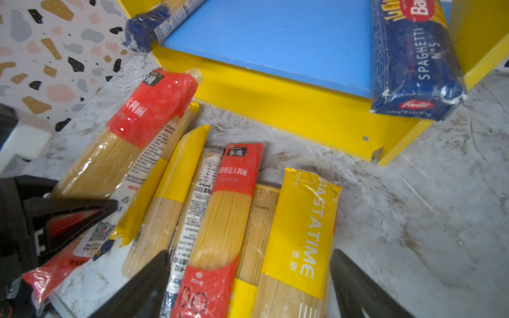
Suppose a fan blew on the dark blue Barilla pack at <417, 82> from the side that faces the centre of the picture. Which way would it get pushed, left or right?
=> Right
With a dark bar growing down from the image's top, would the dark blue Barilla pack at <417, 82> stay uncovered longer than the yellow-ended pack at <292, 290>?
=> No
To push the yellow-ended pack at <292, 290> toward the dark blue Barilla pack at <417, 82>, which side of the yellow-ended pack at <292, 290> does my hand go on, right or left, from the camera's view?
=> Left
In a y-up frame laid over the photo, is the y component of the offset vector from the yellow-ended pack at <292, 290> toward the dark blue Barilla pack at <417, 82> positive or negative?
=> Positive
